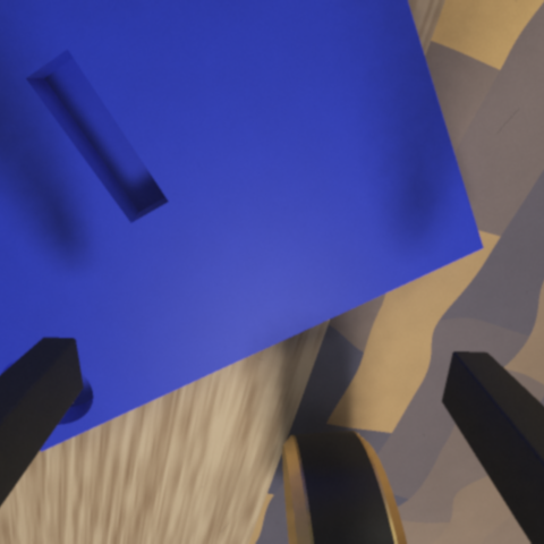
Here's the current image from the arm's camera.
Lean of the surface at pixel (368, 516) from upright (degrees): 20
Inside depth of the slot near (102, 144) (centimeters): 1
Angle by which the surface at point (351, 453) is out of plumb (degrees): 13
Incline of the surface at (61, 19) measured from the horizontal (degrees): 0
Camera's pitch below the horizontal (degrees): 63
